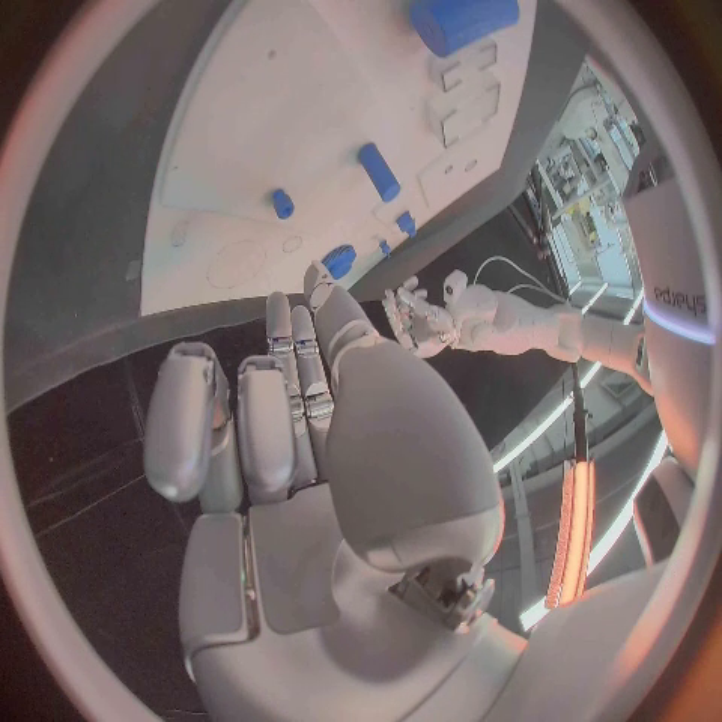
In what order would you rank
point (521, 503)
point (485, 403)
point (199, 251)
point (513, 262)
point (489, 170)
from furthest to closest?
point (521, 503) → point (485, 403) → point (513, 262) → point (489, 170) → point (199, 251)

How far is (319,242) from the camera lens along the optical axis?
0.240 meters

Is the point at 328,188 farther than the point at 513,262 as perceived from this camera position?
No

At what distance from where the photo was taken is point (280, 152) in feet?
0.349

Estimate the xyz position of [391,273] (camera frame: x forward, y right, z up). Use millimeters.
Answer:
(559, 111, 203)

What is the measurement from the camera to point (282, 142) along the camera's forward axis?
100mm

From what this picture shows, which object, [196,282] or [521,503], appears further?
[521,503]

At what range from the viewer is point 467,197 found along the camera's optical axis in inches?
12.92

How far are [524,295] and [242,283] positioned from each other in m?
0.881

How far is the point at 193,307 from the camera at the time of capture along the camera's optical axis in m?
0.189

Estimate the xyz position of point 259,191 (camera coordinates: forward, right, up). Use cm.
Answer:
(12.5, -7.1, 10.3)

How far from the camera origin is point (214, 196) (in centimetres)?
10.4

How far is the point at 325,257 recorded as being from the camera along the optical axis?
277 mm

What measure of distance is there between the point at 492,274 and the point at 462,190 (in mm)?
493

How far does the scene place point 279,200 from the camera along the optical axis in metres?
0.126

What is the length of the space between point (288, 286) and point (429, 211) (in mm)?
262

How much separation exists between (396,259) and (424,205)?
0.197m

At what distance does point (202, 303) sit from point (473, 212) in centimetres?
60.7

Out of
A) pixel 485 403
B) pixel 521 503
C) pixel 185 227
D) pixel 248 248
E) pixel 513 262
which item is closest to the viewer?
pixel 185 227

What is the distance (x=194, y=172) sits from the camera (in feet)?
0.267

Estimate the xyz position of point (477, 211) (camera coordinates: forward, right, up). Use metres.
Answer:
(0.437, 0.339, 0.327)

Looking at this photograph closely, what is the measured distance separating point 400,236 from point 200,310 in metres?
0.343

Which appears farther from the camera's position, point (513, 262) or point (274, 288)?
point (513, 262)
